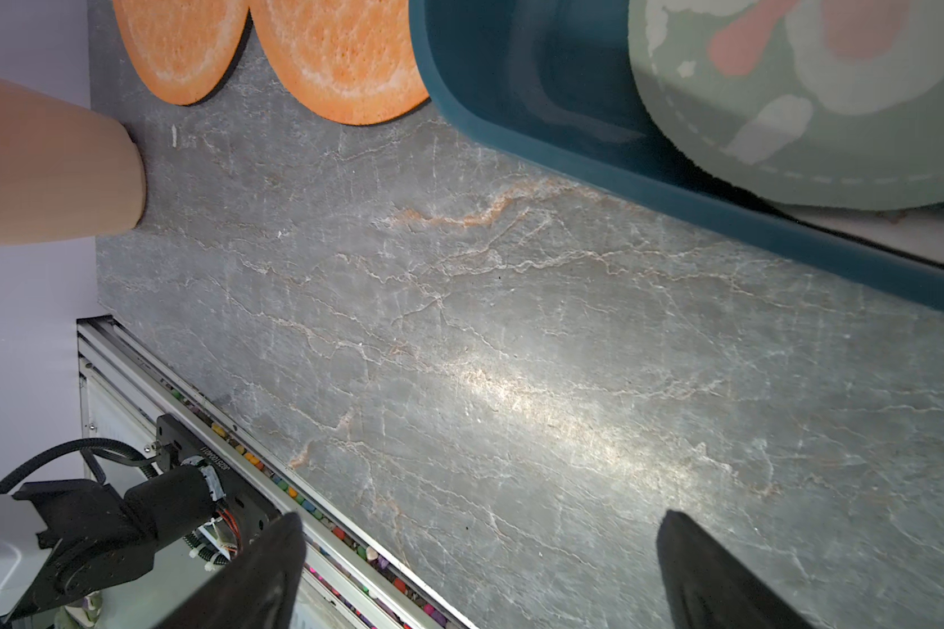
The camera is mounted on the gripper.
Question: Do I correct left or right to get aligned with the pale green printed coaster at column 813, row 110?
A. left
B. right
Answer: B. right

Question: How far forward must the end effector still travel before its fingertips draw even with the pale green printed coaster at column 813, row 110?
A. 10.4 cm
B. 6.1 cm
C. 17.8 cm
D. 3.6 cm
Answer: A. 10.4 cm

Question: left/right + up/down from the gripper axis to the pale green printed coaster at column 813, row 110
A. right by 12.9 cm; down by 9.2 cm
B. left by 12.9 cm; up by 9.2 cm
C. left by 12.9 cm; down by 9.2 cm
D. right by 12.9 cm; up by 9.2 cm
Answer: D. right by 12.9 cm; up by 9.2 cm

